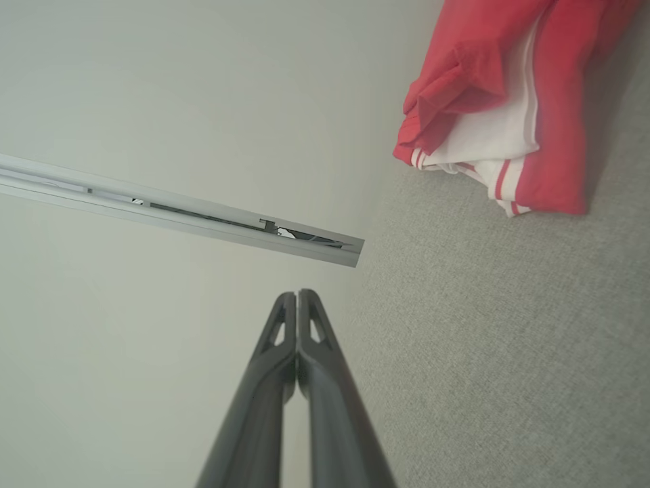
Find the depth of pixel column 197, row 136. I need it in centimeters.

Estimated at 67.2 cm.

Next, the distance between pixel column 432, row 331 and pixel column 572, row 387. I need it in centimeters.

About 10.0 cm, straight-line.

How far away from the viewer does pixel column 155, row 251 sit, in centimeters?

Close to 71.4 cm.

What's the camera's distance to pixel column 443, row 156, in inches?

Looks like 10.5 in.

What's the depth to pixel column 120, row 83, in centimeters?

It's about 62.3 cm away.

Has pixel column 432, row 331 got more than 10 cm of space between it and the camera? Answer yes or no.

Yes

